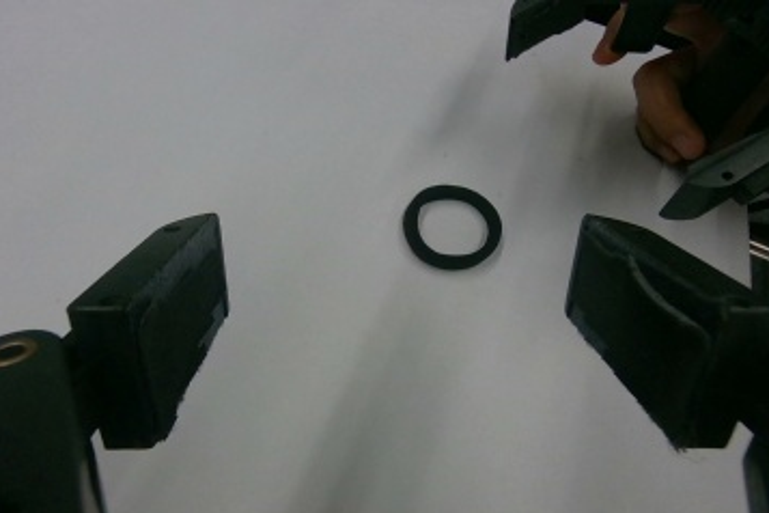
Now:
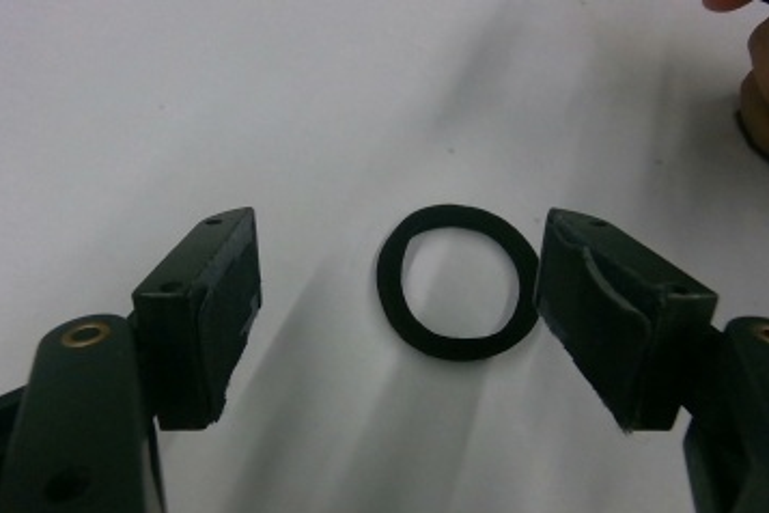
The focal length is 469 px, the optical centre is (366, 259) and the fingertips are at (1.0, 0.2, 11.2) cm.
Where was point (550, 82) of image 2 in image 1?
[510, 109]
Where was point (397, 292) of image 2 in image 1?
[418, 238]
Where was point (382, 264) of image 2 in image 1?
[407, 220]
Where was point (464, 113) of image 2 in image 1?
[452, 130]
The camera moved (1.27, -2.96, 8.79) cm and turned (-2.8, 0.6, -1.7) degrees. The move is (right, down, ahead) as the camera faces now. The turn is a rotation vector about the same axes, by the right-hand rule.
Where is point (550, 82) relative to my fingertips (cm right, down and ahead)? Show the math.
In image 1: (510, 109)
Lens distortion: small
Corrected for the turn = (510, 109) rotated by (2.8, -0.6, 1.7) degrees = (512, 88)
Parallax in x = 512 − 550 = -38 px
Pixels from centre = 512 − 366 = 146 px
Depth = (focal length × move right − pixels from centre × move ahead) / parallax = (469 × 1.27 − 146 × 8.79) / (-38) = (595.63 − 1283.34) / (-38) = -687.71 / (-38) = 18.1 cm
Right of the camera = (x − centre x) × depth / focal length = (550 − 366) × 18.1 / 469 = 7.1 cm
Down from the camera = (y − centre y) × depth / focal length = (82 − 259) × 18.1 / 469 = -6.8 cm
From the fingertips = (right, down, depth) − fingertips = (7.1, -6.8, 18.1) − (1.0, 0.2, 11.2) = (6.1, -7.0, 6.9) cm
Would closing now pinch that exact spot? no
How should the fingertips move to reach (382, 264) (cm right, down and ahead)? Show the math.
In image 1: (407, 220)
Lens distortion: small
Corrected for the turn = (407, 220) rotated by (2.8, -0.6, 1.7) degrees = (404, 198)
Parallax in y = 198 − 264 = -66 px
Pixels from centre = 198 − 259 = -61 px
Depth = (focal length × move down − pixels from centre × move ahead) / parallax = (469 × (-2.96) − (-61) × 8.79) / (-66) = (-1388.24 − (-536.19)) / (-66) = -852.05 / (-66) = 12.9 cm
Right of the camera = (x − centre x) × depth / focal length = (382 − 366) × 12.9 / 469 = 0.4 cm
Down from the camera = (y − centre y) × depth / focal length = (264 − 259) × 12.9 / 469 = 0.1 cm
From the fingertips = (right, down, depth) − fingertips = (0.4, 0.1, 12.9) − (1.0, 0.2, 11.2) = (-0.6, -0.1, 1.7) cm
Would closing now pinch that exact spot? no
